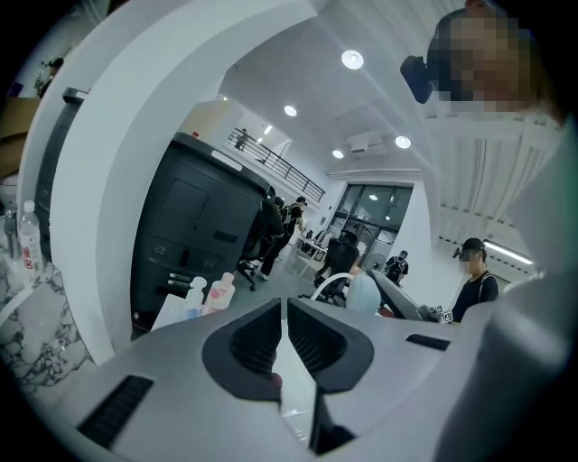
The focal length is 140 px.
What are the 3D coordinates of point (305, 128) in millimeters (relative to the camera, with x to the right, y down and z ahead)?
(746, -4155, 4726)

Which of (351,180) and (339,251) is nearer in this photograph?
(339,251)

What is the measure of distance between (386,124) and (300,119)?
3.05 meters

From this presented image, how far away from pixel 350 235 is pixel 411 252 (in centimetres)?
358.5

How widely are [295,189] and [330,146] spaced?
2479 mm

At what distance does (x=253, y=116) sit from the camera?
4.55m

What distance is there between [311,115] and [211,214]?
18.008 ft

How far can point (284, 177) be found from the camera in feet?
19.79

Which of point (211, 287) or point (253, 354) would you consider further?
point (211, 287)

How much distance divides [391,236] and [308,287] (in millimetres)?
3961

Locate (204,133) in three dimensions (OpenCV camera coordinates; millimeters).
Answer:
(-869, -1034, 1120)

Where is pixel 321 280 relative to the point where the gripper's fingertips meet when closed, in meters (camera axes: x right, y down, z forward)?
(0.423, 0.576, 1.545)

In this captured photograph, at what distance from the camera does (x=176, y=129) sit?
0.32 metres

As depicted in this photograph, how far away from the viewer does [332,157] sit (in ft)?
18.98

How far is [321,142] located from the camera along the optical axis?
203.78 inches

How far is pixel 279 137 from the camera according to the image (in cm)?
539.7

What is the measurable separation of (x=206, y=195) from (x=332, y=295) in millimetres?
1624

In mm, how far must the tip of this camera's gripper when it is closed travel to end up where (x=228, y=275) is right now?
291

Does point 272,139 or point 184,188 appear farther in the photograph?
point 272,139

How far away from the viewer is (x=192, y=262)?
1.772 ft

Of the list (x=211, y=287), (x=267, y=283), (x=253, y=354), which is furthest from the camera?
(x=267, y=283)

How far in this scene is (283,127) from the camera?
16.821 ft

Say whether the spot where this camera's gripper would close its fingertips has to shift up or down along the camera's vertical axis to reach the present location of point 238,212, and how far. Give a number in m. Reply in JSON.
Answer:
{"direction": "up", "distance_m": 0.139}

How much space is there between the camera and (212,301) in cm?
32.1

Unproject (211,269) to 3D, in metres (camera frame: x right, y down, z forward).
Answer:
(-0.367, 0.187, 0.603)

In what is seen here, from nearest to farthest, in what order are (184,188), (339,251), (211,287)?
1. (211,287)
2. (184,188)
3. (339,251)

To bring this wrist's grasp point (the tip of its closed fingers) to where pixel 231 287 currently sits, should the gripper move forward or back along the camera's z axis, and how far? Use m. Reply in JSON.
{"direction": "forward", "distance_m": 0.239}
